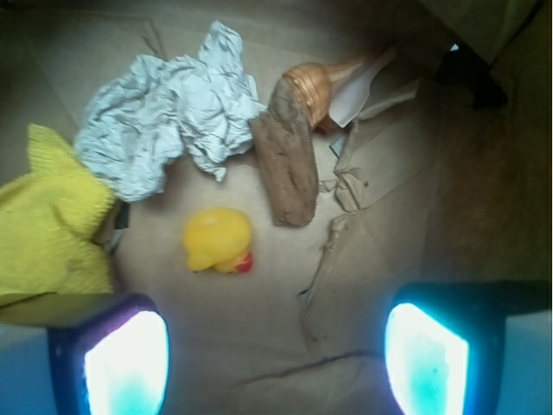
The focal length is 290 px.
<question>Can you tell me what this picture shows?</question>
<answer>A gripper with two brightly glowing tips is over a brown, cardboard-like surface holding a small yellow toy, a piece of wood, crumpled paper, a yellow cloth and a few other odds and ends.</answer>
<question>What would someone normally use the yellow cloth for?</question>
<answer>It is normally used for wiping and cleaning surfaces.</answer>
<question>Tell me how far into the scene the seashell at (313, 84) sits, measured from the camera. Roughly is fine. Tell me briefly.</question>
<answer>It's about 11 centimeters away.</answer>
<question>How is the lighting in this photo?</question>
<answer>Dim overall, with two overexposed bluish glows.</answer>
<question>What's the straight distance from the yellow cloth at (47, 217) over to the seashell at (313, 84)? Roughly is fine. Tell me briefly.</question>
<answer>Best guess: 11 centimeters.</answer>
<question>what depth is the wood chip at (285, 164) at
Roughly is fine. Tell me briefly.</question>
<answer>Looks like 11 centimeters.</answer>
